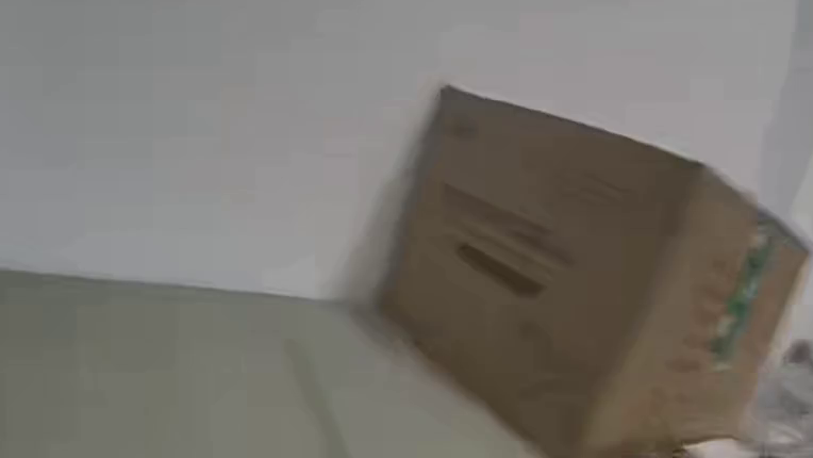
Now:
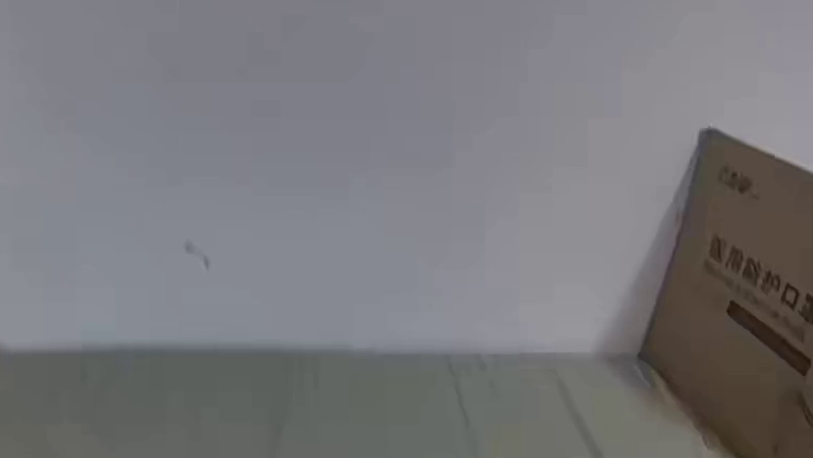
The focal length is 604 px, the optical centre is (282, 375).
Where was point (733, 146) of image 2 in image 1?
[468, 100]
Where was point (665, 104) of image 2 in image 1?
[400, 56]
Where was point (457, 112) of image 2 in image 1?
[181, 44]
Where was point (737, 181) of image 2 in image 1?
[465, 129]
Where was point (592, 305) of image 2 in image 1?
[320, 248]
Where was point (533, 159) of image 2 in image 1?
[257, 95]
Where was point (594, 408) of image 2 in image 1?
[311, 338]
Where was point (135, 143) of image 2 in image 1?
out of view
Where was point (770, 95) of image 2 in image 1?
[517, 60]
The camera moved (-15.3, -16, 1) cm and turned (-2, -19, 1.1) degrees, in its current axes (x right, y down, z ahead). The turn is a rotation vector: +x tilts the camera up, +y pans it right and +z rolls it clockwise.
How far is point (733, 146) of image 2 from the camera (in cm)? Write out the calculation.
Match in image 1: (468, 100)
Lens distortion: too large to triangulate
Depth by eye ≈ 85.7 cm
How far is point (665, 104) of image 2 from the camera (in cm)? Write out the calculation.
Match in image 1: (400, 56)
Lens distortion: too large to triangulate
Depth by eye ≈ 87.0 cm
